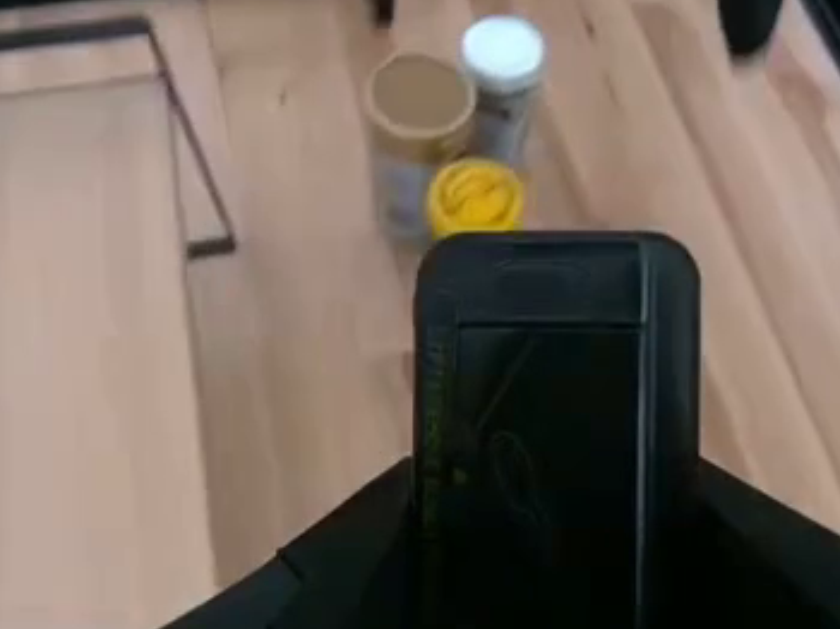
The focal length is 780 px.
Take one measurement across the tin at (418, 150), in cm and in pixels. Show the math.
Actual size ≈ 10.7 cm
Edge pixels: (418, 54), (418, 238)
Size in the image = 238 - 54 = 184 px
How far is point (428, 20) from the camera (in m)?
0.575
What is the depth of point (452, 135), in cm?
39.7
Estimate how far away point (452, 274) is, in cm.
8.7
